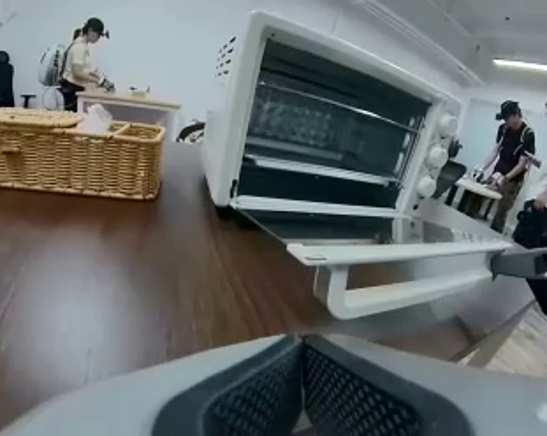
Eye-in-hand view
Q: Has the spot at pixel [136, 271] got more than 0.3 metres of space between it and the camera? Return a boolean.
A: false
